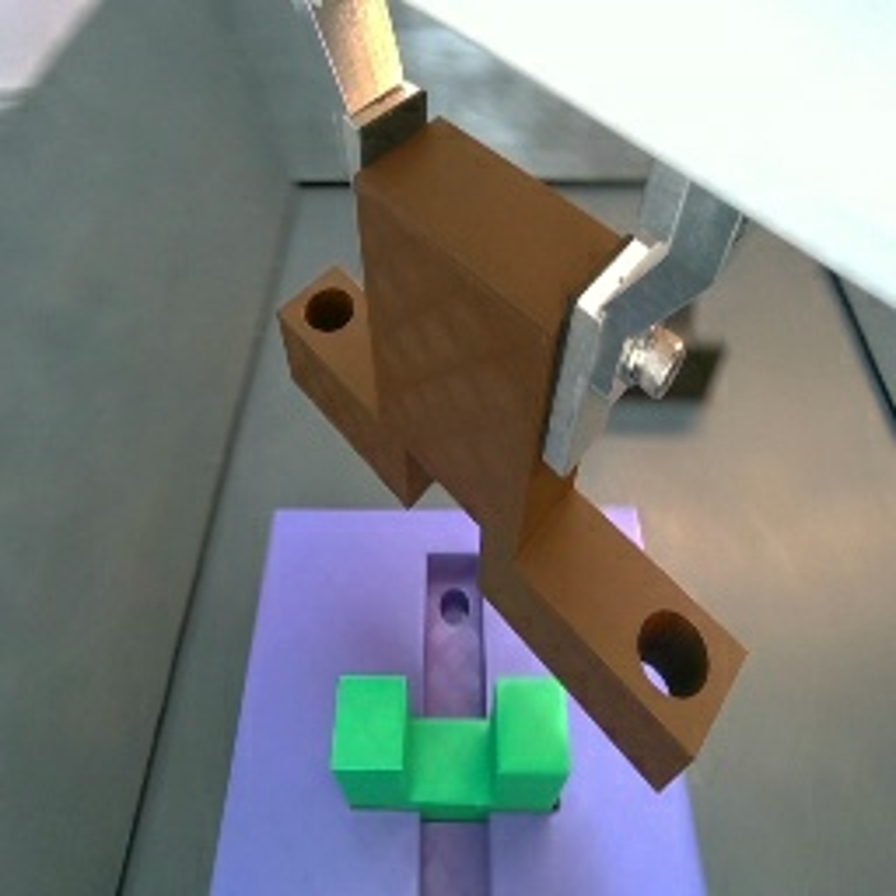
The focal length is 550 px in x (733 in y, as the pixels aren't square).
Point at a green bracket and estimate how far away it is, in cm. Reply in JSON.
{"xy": [512, 761], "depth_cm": 22.7}
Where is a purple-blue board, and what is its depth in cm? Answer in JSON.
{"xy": [344, 593], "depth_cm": 32.3}
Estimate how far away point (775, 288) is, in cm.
51.2
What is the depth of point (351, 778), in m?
0.23
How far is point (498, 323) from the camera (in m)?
0.13
